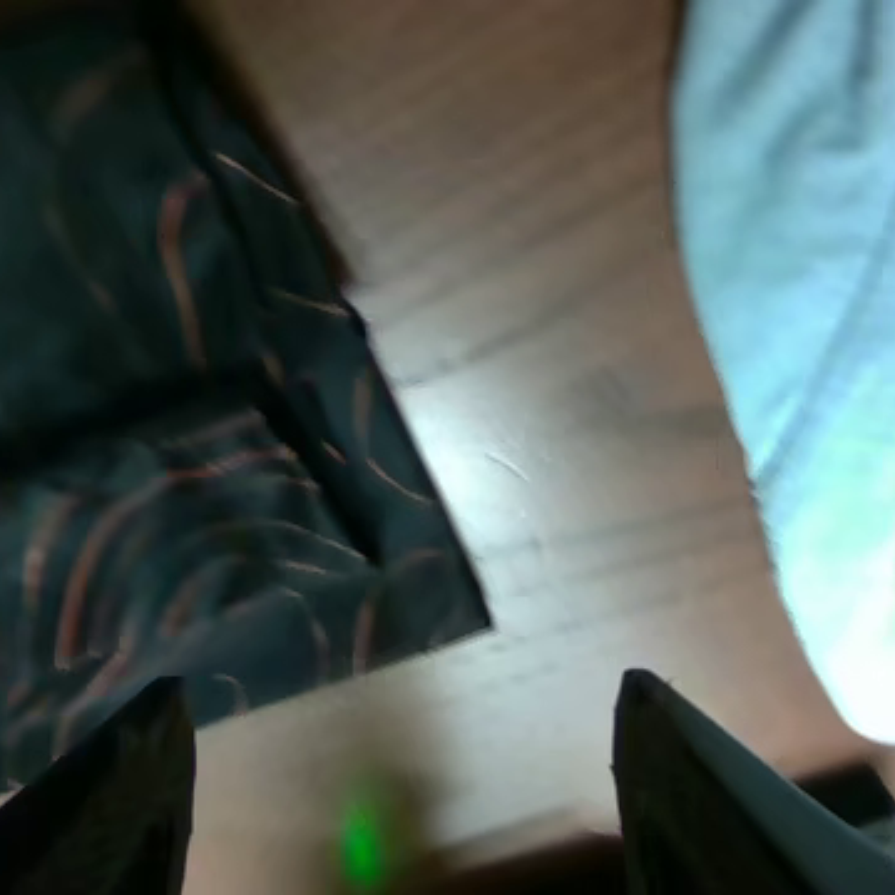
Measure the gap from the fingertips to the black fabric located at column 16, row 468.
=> I'd put it at 0.116 m.
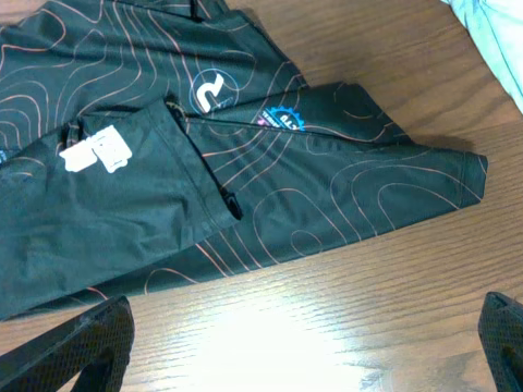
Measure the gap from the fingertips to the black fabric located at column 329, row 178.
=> I'd put it at 0.218 m.
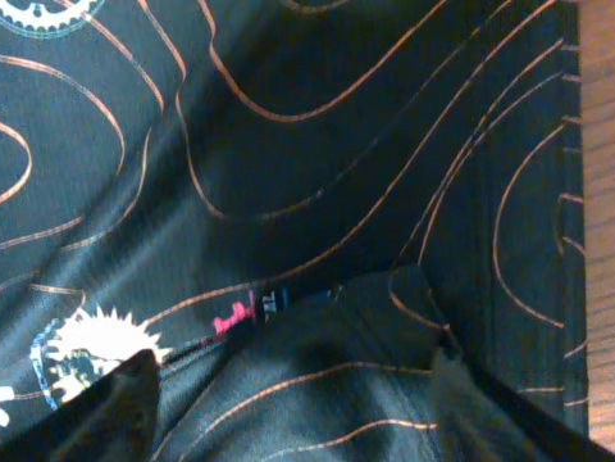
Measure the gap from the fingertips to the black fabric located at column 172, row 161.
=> I'd put it at 0.061 m.
